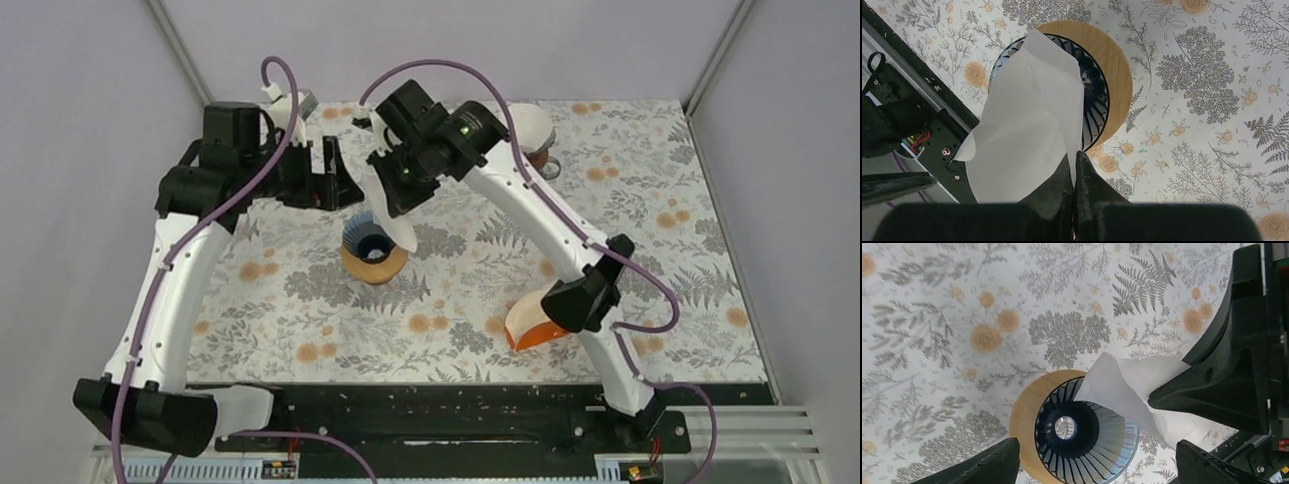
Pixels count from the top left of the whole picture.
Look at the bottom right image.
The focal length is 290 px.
Question: Find the depth of the filter located at x=1124, y=392.
Answer: Approx. 19.9cm

Question: Is the robot's tool lined up with the filter located at x=1124, y=392, allowing 1cm of error? (Y/N)
Answer: N

Question: please estimate depth for the dripper located at x=1083, y=437
Answer: Approx. 31.0cm

Question: How far should the hand move laterally to line up with the dripper located at x=1083, y=437?
Answer: 1.5cm to the left

